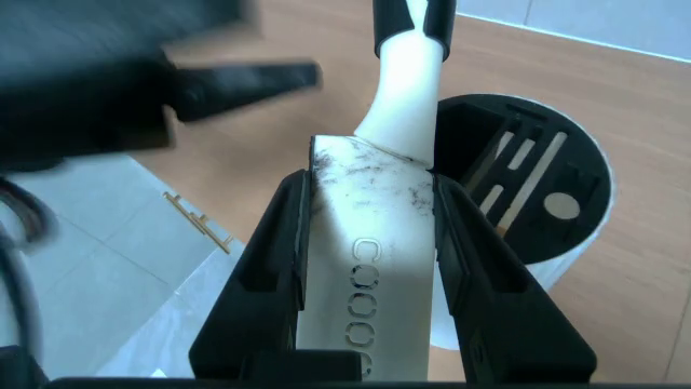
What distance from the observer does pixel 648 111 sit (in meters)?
0.48

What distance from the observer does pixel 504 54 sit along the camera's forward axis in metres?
0.61

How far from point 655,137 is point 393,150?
1.533 ft

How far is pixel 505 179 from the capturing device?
8.84 inches

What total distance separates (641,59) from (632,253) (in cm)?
35.4

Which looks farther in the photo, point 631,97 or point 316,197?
point 631,97

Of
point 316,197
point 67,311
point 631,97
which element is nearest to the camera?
point 316,197

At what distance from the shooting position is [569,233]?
0.665 feet

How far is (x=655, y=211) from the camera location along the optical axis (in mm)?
394

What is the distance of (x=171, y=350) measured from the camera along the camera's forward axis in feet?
4.90

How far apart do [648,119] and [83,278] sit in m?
1.61

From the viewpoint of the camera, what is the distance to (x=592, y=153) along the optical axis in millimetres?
228

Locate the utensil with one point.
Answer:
(371,249)

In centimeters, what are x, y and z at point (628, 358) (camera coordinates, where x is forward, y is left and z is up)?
(31.7, -25.7, -14.7)

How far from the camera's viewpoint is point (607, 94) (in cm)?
51.0

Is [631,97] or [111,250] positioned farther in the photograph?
[111,250]

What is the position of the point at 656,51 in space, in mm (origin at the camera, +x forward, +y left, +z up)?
(530, -472, 216)

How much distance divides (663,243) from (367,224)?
390 mm
